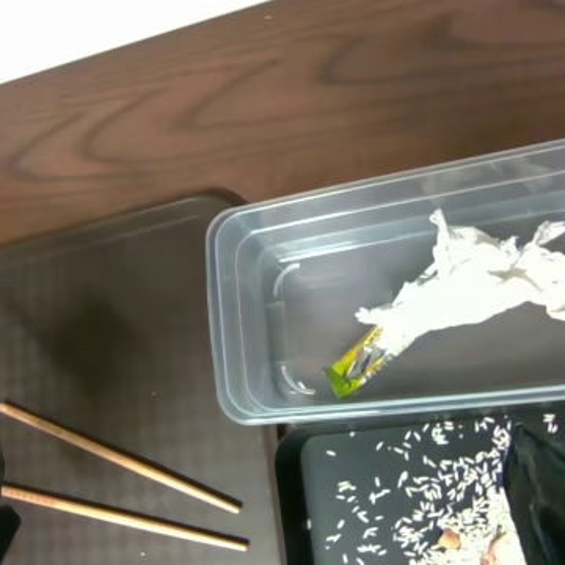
- Is the napkin located at (487, 280) left or right of the robot hand?
- Right, judging by the image.
- Please say whether the green wrapper located at (360, 364) lies to the right of the robot's hand. (yes/no)
- yes
- In the direction the gripper is pointing, how far off is the napkin located at (487, 280)? No need to be exact.
- The napkin located at (487, 280): 21 cm.
